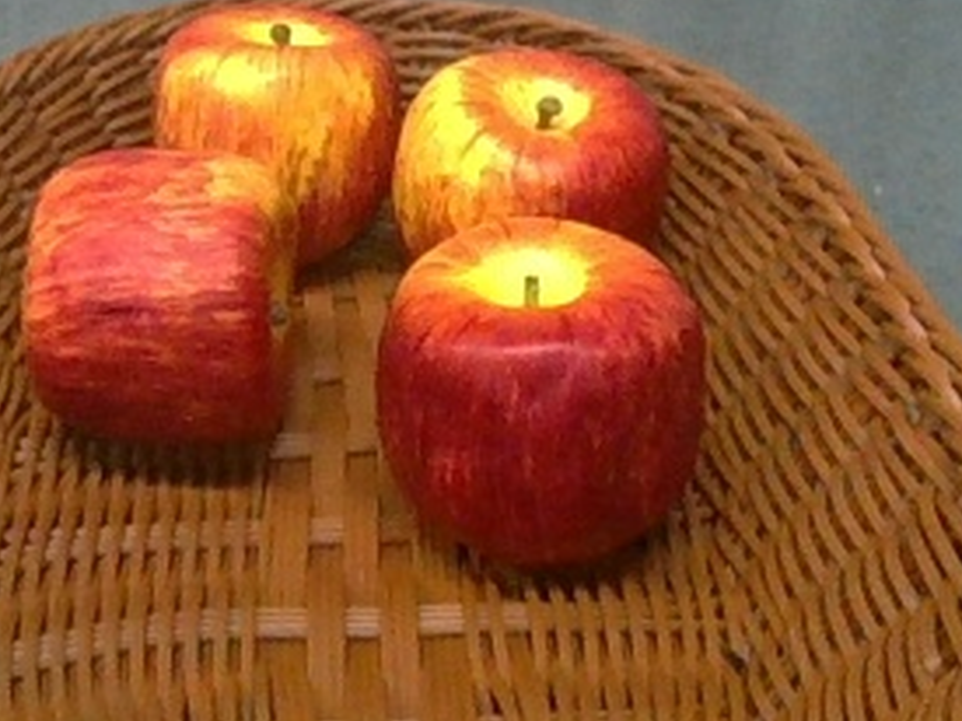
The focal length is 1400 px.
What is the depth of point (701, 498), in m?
0.311
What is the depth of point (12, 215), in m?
0.379
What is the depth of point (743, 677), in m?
0.267
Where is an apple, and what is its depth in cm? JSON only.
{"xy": [543, 341], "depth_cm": 26.3}
